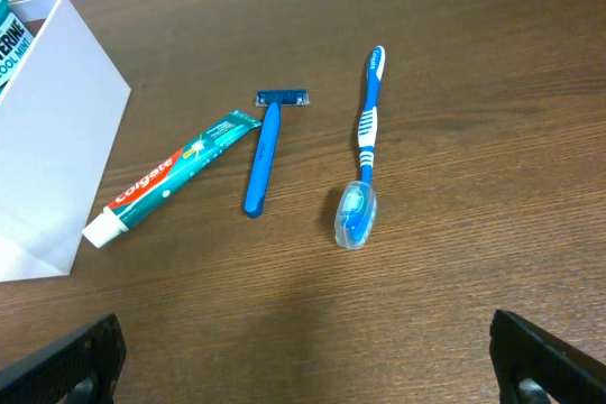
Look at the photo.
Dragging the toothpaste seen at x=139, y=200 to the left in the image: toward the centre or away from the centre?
away from the centre
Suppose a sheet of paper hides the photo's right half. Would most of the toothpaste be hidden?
no
